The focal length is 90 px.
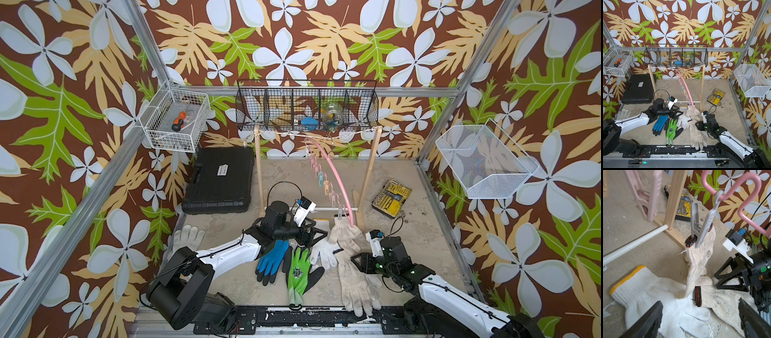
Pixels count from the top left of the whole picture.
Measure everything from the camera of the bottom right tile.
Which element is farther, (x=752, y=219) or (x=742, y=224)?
(x=742, y=224)

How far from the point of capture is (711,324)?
23.0 centimetres

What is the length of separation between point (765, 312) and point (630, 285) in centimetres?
43.5

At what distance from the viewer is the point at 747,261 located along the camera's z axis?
0.733ft

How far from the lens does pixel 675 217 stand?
0.372 meters

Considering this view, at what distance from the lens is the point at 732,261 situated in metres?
0.269

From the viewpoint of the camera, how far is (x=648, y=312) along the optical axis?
8.2 cm

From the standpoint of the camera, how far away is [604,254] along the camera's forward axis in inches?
9.24

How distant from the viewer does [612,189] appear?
345mm

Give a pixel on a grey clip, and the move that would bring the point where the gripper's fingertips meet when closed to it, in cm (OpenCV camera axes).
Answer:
[699,228], offset (0.1, -8.0, 2.5)

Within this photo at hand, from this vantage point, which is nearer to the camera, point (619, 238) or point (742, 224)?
point (619, 238)

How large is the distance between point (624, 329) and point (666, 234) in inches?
9.32

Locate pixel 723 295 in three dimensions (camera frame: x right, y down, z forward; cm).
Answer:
(10.8, 11.3, 26.4)

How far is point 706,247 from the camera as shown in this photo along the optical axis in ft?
0.548

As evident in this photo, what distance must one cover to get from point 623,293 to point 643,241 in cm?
11.9

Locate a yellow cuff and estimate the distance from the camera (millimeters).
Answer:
[650, 286], 221 millimeters

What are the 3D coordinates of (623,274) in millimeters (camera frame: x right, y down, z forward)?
(-132, 41, 226)

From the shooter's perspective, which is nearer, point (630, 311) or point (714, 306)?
point (630, 311)

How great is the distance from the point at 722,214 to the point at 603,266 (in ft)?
2.021
